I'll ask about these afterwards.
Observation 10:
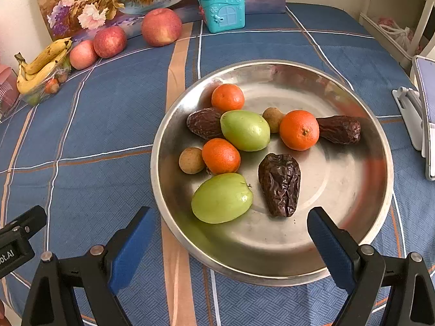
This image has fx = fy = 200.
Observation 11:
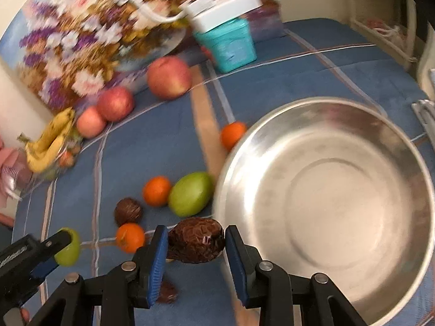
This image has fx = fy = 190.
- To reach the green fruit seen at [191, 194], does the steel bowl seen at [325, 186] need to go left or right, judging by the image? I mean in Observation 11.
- left
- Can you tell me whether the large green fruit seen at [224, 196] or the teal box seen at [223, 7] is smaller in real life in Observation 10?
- the large green fruit
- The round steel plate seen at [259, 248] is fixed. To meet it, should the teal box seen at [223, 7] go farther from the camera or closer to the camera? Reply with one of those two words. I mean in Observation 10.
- closer
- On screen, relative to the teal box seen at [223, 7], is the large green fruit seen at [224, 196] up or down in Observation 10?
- down
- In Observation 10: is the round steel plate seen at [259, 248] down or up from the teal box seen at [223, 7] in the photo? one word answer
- down
